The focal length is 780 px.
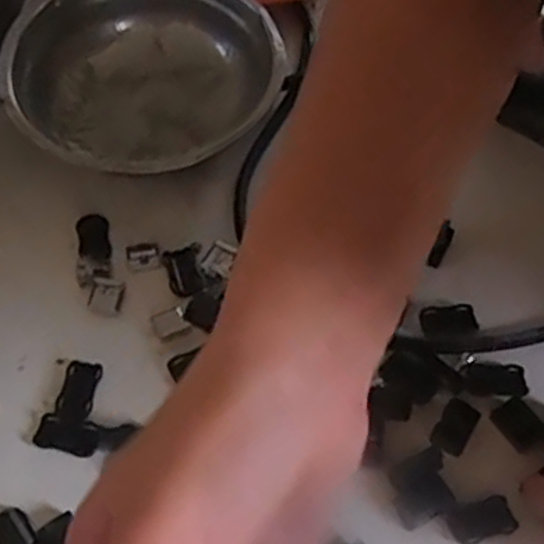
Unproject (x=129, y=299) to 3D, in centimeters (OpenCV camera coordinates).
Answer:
(-8.7, 1.7, 47.7)

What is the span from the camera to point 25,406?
43.1cm

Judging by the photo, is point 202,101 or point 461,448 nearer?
point 461,448

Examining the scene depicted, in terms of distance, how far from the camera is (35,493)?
397 mm

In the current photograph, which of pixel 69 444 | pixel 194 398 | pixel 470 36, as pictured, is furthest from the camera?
pixel 69 444

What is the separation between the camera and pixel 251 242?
0.24 m

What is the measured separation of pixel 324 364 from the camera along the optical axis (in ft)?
0.73

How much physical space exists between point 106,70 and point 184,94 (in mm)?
60

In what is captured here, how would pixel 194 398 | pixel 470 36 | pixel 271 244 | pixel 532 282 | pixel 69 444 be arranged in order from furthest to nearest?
1. pixel 532 282
2. pixel 69 444
3. pixel 470 36
4. pixel 271 244
5. pixel 194 398

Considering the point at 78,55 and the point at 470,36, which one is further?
the point at 78,55

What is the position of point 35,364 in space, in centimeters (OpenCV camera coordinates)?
(-13.6, 5.3, 44.6)

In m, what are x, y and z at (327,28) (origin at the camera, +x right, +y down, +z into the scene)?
(0.020, -0.090, 0.292)

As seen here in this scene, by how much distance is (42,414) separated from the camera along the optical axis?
0.43m

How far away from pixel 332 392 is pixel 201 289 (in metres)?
0.26

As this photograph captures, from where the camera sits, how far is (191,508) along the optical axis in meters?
0.19

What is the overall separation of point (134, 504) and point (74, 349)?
0.869 feet

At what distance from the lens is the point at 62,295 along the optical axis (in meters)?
0.48

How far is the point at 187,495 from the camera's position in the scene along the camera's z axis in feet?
0.64

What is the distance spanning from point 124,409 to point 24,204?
0.17 metres

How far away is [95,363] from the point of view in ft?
1.46

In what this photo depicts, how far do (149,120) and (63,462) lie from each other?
265mm

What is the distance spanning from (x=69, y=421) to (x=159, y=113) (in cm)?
25.0

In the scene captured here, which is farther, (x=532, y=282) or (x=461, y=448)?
(x=532, y=282)
